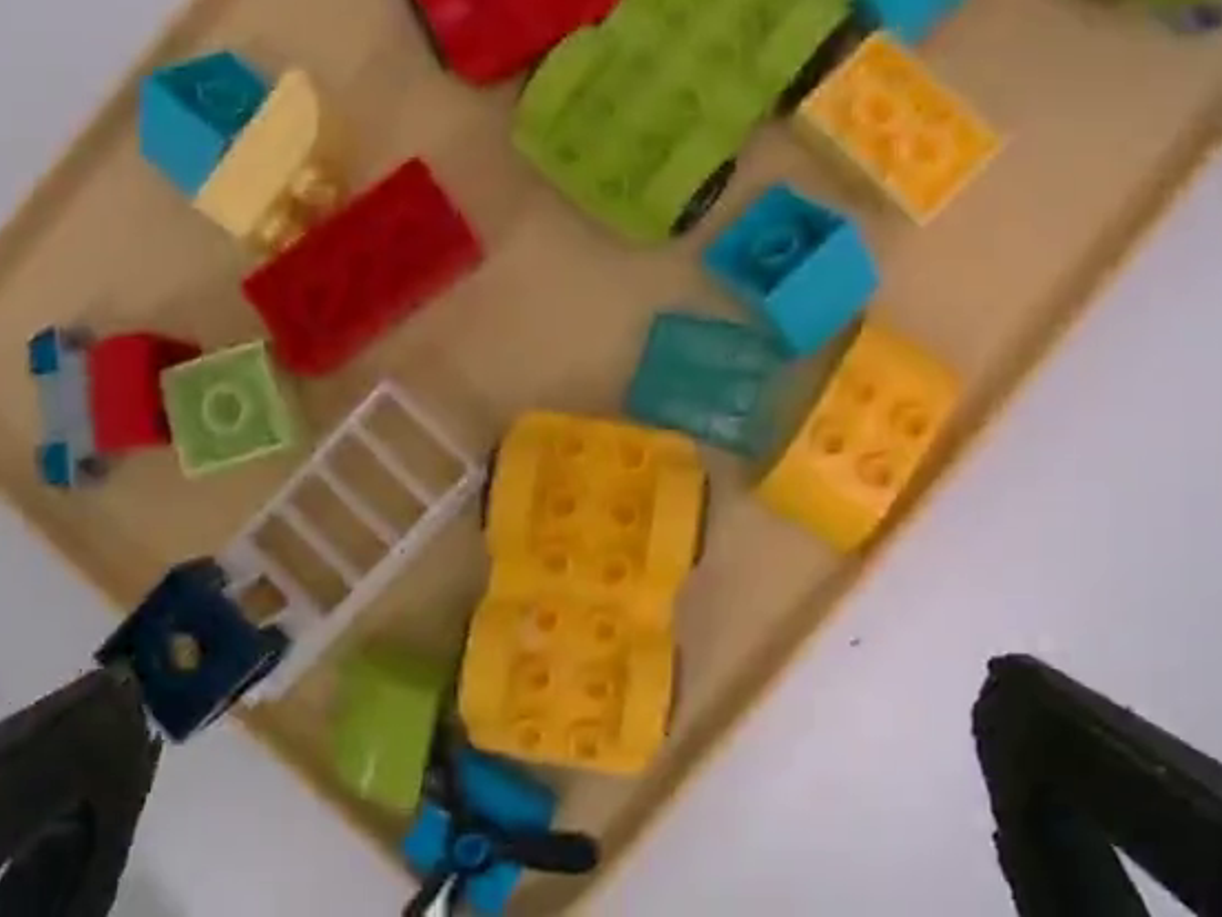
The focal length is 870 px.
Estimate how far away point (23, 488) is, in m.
0.278
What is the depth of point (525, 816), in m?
0.241
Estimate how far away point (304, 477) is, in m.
0.257
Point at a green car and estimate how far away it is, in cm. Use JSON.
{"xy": [685, 65], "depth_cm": 24.6}
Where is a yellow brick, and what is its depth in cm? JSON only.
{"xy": [866, 435], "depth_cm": 23.9}
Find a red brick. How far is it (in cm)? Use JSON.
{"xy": [359, 269], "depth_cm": 25.3}
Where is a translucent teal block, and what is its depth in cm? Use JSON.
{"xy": [702, 379], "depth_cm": 25.0}
